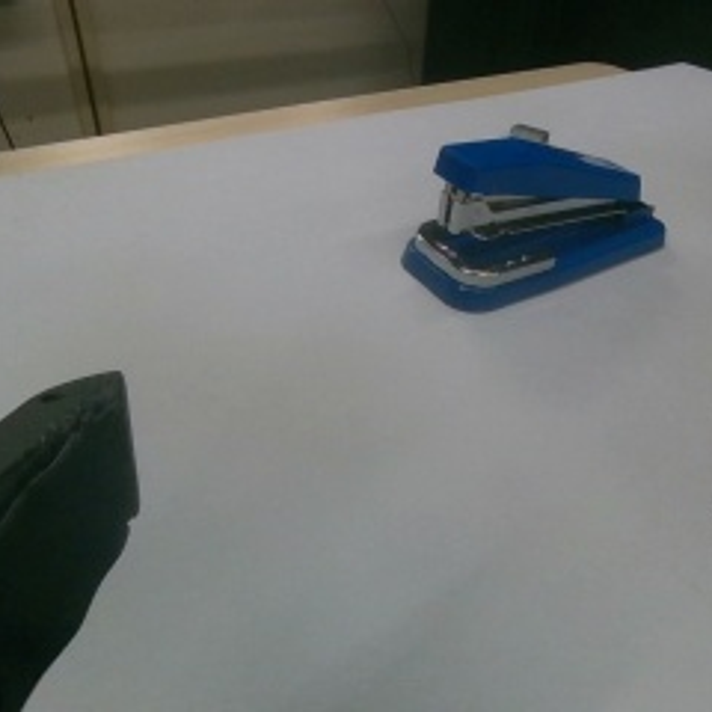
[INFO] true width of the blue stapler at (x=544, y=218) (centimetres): 6.8
